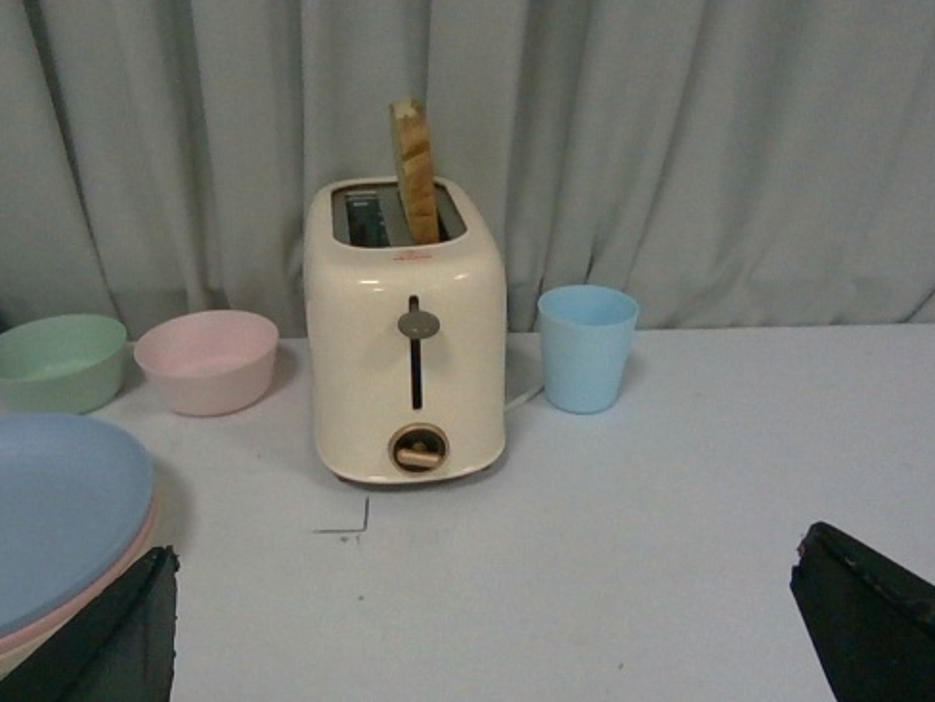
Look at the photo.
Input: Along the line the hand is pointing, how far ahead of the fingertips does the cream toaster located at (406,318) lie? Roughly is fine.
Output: ~32 cm
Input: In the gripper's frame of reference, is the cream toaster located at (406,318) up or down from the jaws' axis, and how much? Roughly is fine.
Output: 12 cm down
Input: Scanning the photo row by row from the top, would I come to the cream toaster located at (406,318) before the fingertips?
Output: yes
